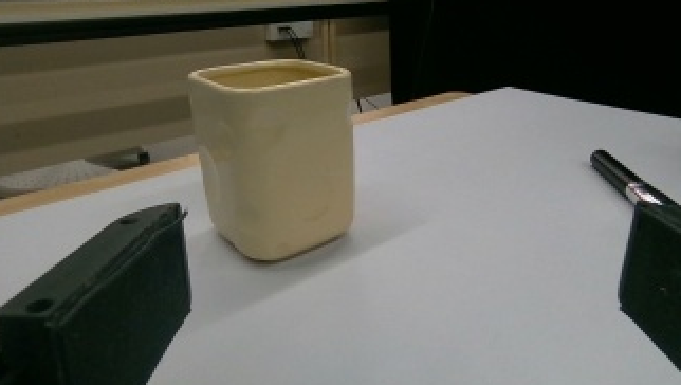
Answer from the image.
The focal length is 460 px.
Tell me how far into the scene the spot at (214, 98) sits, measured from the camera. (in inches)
about 9.7 inches
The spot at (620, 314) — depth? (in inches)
about 9.1 inches
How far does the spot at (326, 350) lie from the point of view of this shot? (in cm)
about 21.6 centimetres
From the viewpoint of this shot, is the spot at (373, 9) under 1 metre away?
nope
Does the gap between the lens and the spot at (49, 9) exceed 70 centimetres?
yep
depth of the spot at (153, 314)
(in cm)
about 8.0 centimetres
